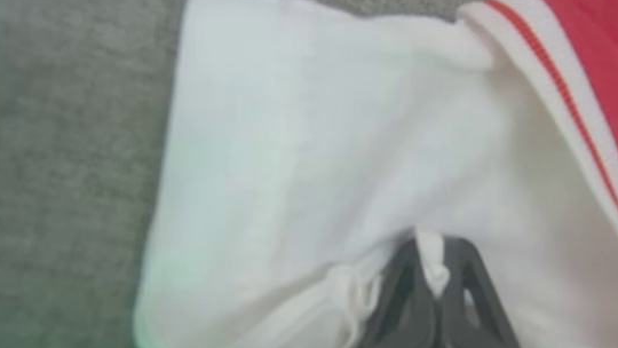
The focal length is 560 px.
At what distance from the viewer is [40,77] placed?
95mm

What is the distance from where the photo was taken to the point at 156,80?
0.324 feet

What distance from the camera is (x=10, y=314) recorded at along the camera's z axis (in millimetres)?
85

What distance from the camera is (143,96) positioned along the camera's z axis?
97mm

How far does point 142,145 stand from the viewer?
0.095 m

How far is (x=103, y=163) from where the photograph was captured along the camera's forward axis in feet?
0.305
